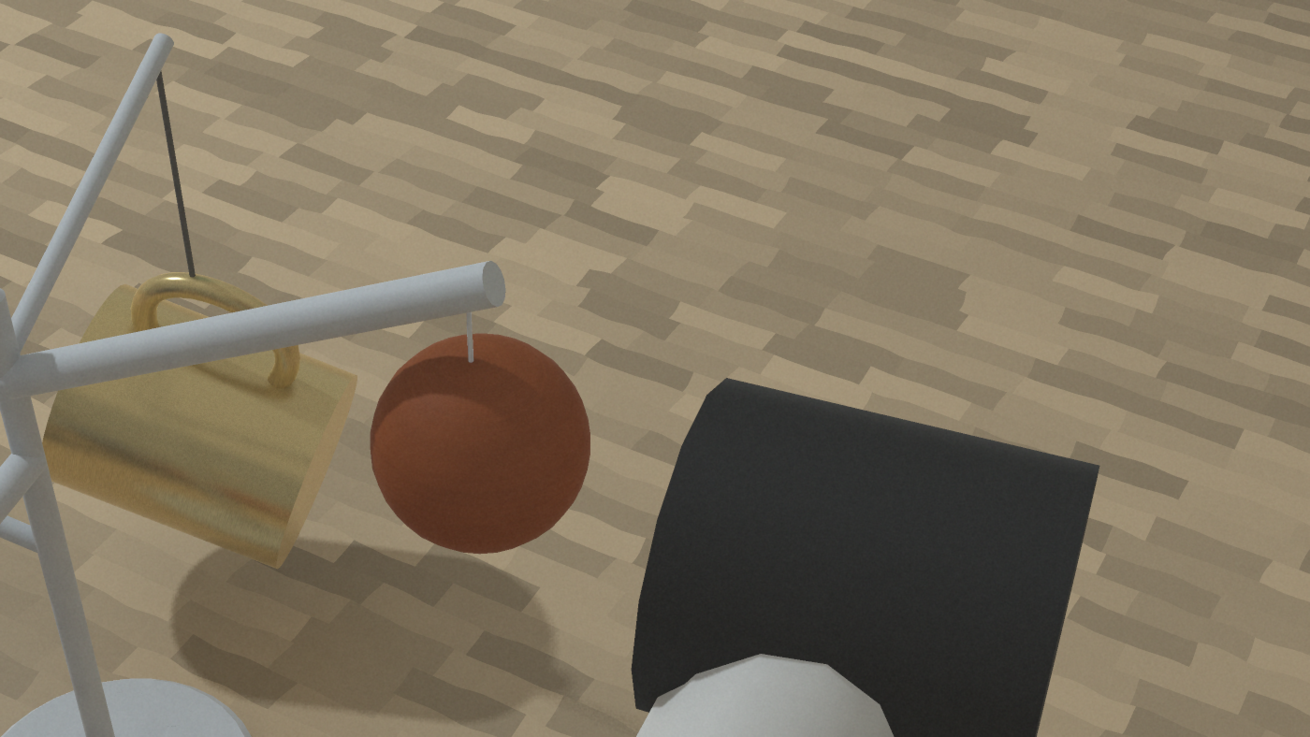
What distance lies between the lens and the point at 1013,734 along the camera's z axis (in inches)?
12.82

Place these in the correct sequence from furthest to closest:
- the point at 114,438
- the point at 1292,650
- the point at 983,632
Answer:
1. the point at 1292,650
2. the point at 114,438
3. the point at 983,632

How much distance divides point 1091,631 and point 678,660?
1.770 ft

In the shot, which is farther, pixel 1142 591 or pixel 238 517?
pixel 1142 591

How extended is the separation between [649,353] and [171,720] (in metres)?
0.32

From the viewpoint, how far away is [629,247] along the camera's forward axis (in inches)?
41.25

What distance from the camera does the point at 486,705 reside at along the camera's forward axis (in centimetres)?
80.6

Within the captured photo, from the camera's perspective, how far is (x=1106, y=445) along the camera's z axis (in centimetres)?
93.5

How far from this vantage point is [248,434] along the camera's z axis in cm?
76.2

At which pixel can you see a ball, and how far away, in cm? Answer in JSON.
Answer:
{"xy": [480, 443], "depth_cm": 55.9}

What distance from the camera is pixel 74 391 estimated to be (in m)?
0.76

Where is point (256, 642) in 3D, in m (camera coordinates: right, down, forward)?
(-0.169, 0.116, 0.830)

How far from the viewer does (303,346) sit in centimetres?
97.9

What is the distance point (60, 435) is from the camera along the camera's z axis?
30.00 inches

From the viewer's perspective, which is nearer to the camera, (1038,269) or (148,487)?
(148,487)

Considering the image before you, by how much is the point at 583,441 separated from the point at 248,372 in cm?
23.7

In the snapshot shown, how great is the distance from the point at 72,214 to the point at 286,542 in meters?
0.20

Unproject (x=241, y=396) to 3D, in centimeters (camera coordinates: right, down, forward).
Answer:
(-16.2, 1.1, 76.6)
